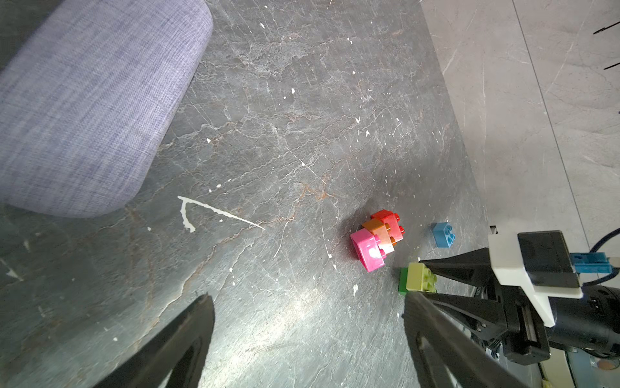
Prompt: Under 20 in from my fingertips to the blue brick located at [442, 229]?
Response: Yes.

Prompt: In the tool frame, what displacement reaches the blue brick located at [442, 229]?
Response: Right 9.2 in, down 5.9 in, forward 9.6 in.

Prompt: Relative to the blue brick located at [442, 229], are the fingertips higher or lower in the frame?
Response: Lower.

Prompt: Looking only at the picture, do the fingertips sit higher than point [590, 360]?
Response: Yes.

